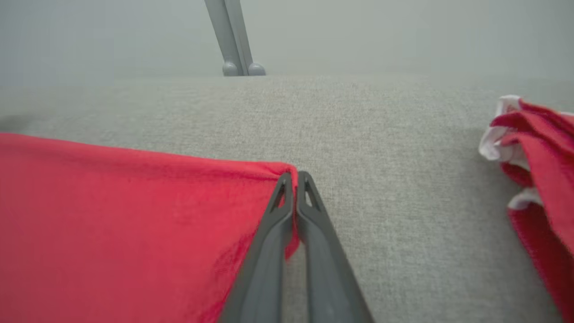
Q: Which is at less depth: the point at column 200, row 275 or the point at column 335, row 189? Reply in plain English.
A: Closer: the point at column 200, row 275
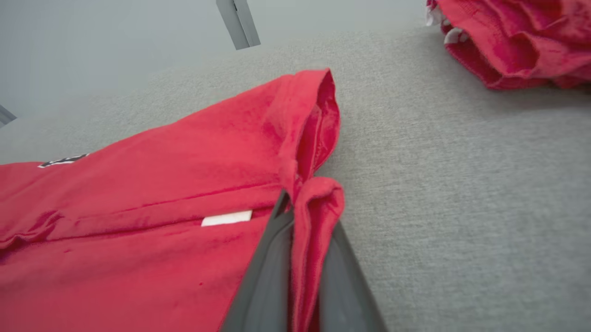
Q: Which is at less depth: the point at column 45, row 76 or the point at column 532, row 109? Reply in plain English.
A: Closer: the point at column 532, row 109
